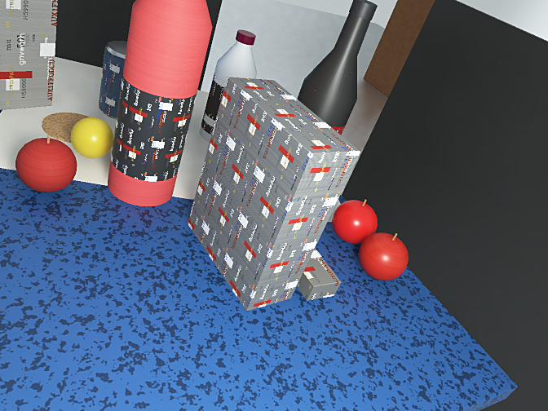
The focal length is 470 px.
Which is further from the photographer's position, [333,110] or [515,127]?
[515,127]

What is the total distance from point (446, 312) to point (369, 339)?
0.148 meters

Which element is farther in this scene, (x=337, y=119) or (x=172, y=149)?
(x=337, y=119)

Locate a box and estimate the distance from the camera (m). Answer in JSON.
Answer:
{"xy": [267, 189], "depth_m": 0.460}

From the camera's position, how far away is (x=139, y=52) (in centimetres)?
49.7

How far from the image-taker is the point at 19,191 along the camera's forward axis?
0.553 metres

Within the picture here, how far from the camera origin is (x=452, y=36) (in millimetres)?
990

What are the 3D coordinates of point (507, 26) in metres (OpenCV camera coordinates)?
(0.440, -0.337, 0.892)

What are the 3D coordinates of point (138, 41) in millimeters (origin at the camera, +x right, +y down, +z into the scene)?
(-145, -174, 493)

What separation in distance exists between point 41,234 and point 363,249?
0.392m

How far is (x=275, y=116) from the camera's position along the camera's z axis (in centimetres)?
44.7

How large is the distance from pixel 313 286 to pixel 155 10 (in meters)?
0.346

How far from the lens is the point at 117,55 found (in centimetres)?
70.4

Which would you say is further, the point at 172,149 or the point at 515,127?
the point at 515,127

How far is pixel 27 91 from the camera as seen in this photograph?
0.691m

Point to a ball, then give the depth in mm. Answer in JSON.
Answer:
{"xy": [92, 138], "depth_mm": 616}

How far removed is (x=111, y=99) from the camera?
2.436 ft

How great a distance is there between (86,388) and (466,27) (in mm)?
949

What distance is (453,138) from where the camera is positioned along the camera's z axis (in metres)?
0.997
